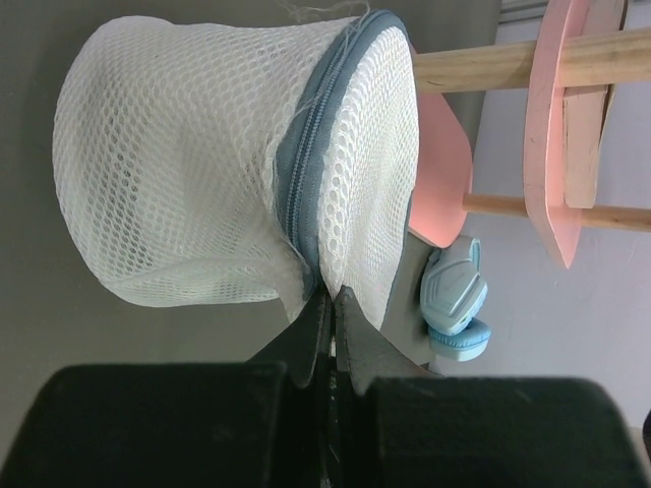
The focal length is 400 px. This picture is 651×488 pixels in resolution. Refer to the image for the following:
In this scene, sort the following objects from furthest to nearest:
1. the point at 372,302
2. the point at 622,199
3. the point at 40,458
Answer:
the point at 622,199
the point at 372,302
the point at 40,458

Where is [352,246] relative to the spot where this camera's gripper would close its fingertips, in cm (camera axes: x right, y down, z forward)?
(0.7, -1.8, 0.6)

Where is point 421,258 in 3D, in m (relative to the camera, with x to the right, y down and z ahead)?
(0.138, 0.021, 0.604)

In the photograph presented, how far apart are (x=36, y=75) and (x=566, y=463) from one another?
248 millimetres

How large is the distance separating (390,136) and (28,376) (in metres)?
0.223

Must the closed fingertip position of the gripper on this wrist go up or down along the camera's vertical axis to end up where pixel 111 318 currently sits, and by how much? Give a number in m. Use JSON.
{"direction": "down", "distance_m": 0.026}

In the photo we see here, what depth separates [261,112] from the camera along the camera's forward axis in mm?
126

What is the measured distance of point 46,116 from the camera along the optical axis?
19.7 cm

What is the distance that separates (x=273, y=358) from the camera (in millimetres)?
82

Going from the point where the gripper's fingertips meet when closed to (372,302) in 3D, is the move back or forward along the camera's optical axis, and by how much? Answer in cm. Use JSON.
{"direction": "forward", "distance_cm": 3.7}

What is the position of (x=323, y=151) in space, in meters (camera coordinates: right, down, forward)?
(-0.002, -0.028, 0.119)

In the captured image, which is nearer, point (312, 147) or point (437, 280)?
point (312, 147)

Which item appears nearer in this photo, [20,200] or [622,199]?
[20,200]

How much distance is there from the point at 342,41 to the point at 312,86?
0.021 metres

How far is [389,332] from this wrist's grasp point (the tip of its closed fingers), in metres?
0.424

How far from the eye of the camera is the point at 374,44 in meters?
0.138

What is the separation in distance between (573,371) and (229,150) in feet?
2.385

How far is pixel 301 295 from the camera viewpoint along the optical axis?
13.7cm

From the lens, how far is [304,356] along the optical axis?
0.082m

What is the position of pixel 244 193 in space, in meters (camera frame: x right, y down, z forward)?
(-0.029, -0.017, 0.134)

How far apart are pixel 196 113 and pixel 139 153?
3.0cm

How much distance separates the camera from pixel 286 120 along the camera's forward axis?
12.2 cm

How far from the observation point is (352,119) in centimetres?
12.6

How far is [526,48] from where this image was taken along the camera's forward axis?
0.260 m

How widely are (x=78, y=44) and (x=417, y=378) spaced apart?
246 mm

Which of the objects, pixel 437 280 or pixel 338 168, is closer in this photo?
pixel 338 168

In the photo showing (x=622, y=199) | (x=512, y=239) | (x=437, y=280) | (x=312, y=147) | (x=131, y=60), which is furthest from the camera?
(x=512, y=239)
